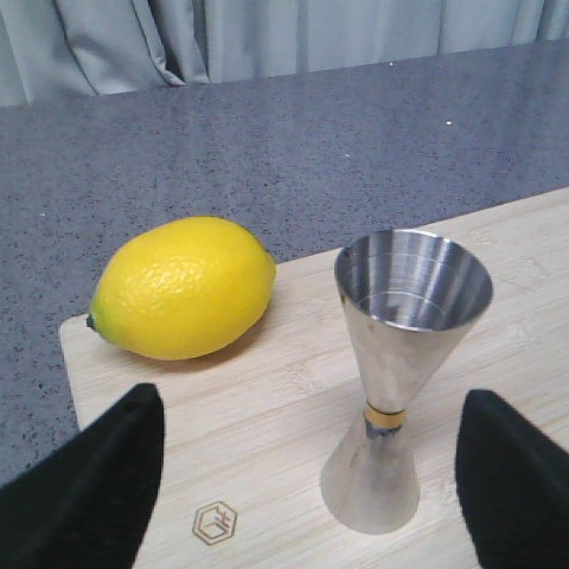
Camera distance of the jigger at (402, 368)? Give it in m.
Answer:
0.174 m
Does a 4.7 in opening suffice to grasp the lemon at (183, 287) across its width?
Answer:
Yes
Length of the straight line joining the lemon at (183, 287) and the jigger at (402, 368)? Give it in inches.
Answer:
4.8 in
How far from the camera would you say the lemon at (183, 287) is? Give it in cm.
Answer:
25.8 cm
